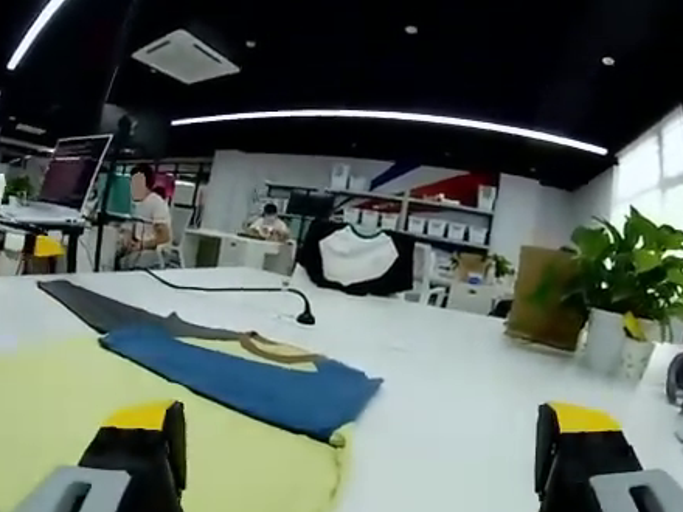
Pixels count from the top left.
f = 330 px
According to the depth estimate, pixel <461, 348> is 61 cm from the camera.
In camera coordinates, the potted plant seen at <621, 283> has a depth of 47 cm.
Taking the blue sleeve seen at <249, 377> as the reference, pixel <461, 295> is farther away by 244 cm.
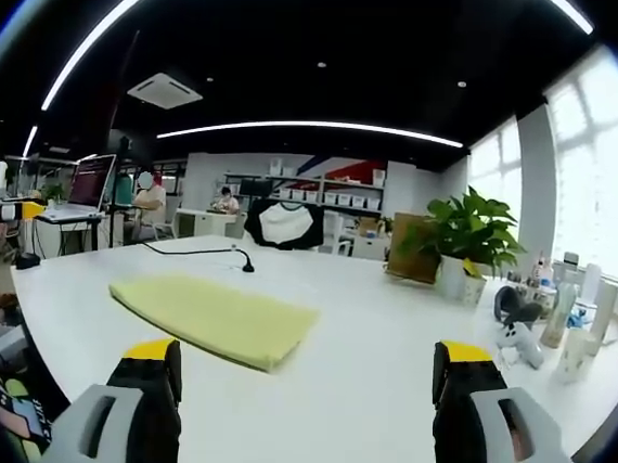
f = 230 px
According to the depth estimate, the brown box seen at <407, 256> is 84 cm from the camera.
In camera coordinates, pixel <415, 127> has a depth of 337 cm.
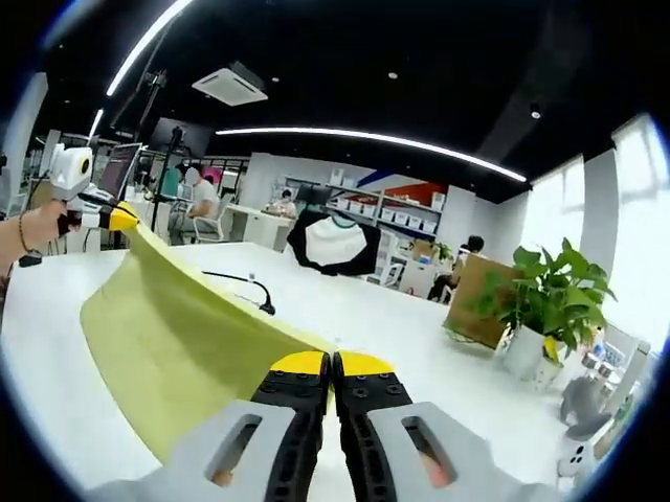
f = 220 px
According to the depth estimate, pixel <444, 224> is 440 cm from the camera.
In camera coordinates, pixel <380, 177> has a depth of 473 cm.
